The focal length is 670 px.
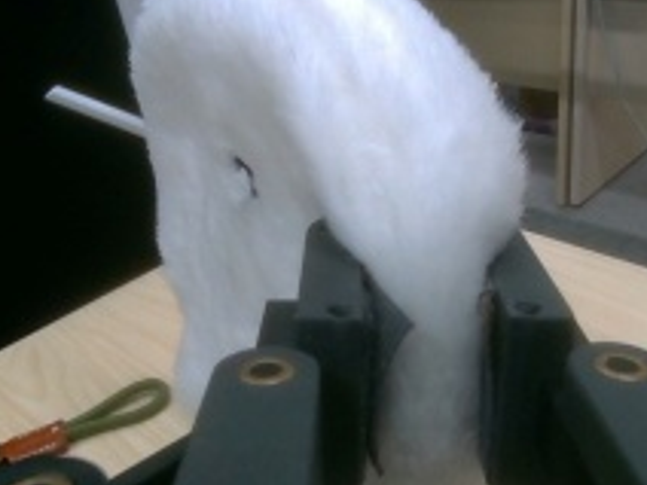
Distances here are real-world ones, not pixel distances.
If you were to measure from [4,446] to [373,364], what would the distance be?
0.383 m

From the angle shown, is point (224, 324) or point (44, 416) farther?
point (44, 416)

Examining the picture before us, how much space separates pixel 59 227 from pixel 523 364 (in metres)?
0.929

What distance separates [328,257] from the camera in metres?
0.092

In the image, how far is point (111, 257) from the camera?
3.224 feet

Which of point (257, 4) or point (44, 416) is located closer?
point (257, 4)

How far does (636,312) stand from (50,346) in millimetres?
412

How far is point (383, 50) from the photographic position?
0.293 ft

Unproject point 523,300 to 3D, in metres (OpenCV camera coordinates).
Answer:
(0.024, 0.007, 0.080)

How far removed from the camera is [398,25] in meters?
0.091

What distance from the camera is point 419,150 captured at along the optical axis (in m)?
0.088

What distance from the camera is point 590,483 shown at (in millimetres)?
70

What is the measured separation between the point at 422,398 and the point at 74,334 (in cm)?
46.4

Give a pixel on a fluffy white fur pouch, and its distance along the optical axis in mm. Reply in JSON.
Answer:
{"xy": [343, 144], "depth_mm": 90}

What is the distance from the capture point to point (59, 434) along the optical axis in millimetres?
403

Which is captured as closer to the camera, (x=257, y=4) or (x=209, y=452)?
(x=209, y=452)

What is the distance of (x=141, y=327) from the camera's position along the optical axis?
499 mm

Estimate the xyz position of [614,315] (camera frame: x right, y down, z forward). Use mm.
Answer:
(191, 48, 429)
